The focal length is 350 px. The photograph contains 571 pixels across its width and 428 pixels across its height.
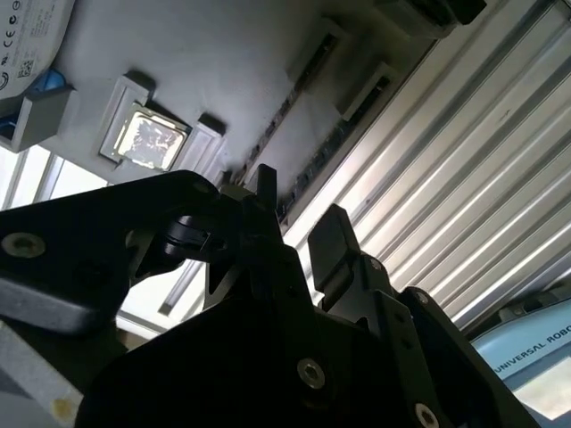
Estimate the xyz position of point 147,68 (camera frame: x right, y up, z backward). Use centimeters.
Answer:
(-7.9, 8.3, -20.1)

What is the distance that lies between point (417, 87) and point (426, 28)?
0.051 m

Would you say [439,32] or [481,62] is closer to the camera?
[439,32]

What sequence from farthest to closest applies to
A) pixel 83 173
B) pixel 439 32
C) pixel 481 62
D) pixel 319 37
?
1. pixel 83 173
2. pixel 481 62
3. pixel 319 37
4. pixel 439 32

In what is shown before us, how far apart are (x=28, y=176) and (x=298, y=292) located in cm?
24.4

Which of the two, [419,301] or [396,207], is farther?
[396,207]

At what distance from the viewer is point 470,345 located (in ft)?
0.315

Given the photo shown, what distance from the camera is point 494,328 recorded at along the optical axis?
28.8 centimetres

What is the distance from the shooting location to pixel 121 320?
0.305 metres

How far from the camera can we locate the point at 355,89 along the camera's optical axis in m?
0.209

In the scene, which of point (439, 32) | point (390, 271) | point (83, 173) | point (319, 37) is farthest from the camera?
point (390, 271)

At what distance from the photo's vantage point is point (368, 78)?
18.7cm

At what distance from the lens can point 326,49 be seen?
180mm

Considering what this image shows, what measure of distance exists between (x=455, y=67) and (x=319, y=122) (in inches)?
3.43

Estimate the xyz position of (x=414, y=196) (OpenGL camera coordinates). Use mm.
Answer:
(93, 12, -252)

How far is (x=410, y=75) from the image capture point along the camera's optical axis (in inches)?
8.30

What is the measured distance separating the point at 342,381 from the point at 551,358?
0.325 meters

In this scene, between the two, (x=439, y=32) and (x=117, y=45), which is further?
(x=117, y=45)

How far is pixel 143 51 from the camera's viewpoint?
0.196 m

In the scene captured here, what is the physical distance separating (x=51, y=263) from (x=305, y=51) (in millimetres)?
176

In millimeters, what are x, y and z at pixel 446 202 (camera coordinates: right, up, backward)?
(117, 8, -255)

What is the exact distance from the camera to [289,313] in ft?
0.243

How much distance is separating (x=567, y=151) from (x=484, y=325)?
0.524 feet
